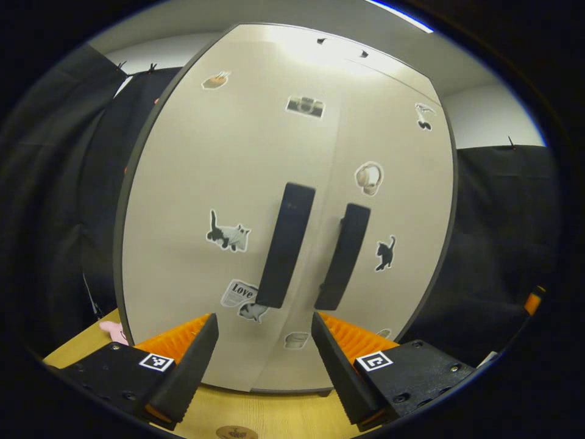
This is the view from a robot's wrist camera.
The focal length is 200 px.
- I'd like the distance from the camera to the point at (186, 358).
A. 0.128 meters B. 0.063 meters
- B
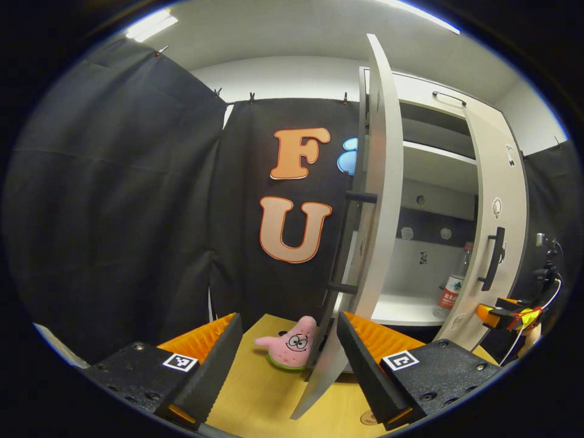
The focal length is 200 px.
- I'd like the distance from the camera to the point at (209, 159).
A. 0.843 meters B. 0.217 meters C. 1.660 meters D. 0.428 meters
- A
